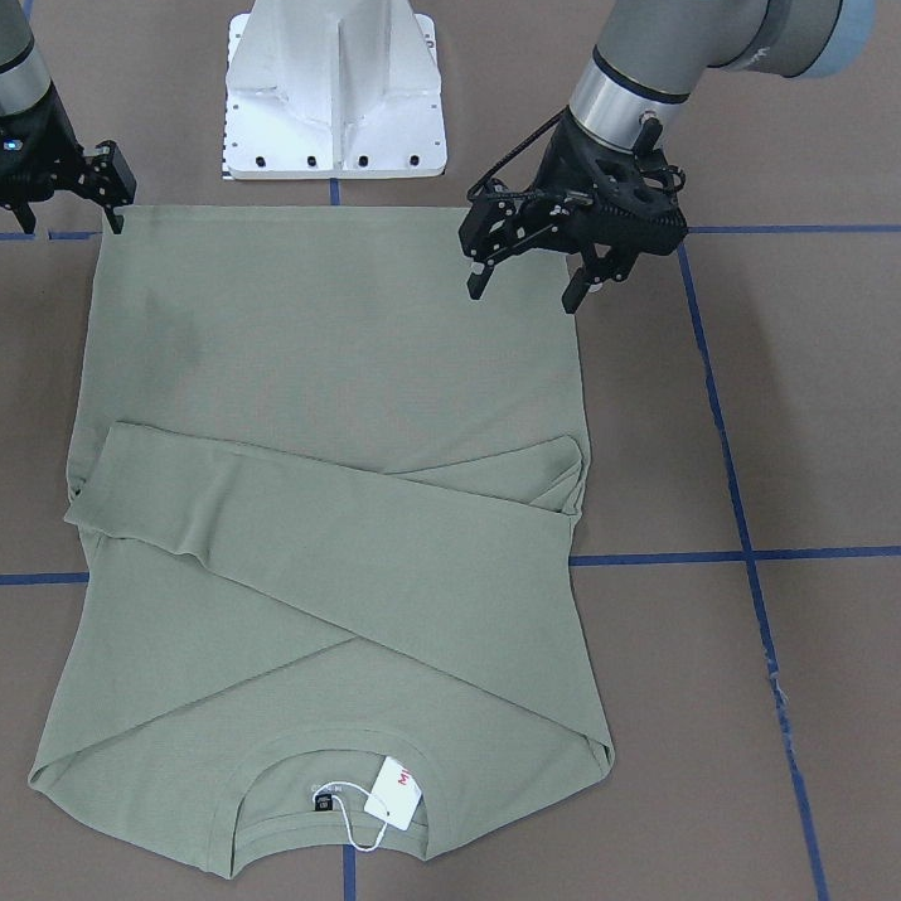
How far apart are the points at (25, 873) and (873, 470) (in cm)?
88.4
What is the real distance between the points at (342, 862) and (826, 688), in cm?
46.9
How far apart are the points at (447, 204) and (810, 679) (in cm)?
63.5
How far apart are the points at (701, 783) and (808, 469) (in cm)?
34.5
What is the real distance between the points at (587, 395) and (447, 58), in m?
0.503
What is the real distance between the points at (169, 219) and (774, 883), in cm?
89.2
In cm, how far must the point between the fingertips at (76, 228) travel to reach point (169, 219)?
12.2
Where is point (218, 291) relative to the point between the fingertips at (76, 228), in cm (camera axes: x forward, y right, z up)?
5.5, 13.6, -5.5
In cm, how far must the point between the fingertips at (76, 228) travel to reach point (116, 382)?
16.4
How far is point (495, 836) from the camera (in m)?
0.736
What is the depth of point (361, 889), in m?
0.720
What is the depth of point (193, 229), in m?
0.993
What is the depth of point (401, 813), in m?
0.740
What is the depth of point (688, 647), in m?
0.816
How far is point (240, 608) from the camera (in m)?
0.805
